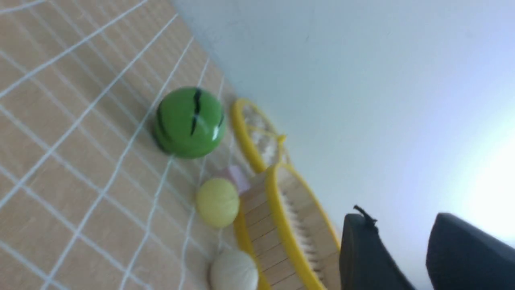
Q1. How wide does the hand have to open to take the yellow bun at (217, 194)?
Options: 2 centimeters | 10 centimeters | 5 centimeters
A1. 5 centimeters

Q2. Range to the yellow bun at (217, 194)?
Options: 38 centimeters | 161 centimeters | 19 centimeters | 79 centimeters
A2. 38 centimeters

Q3. Give me the range from the camera to the basket at (283, 228).
Options: 27 centimeters | 63 centimeters | 98 centimeters | 41 centimeters
A3. 41 centimeters

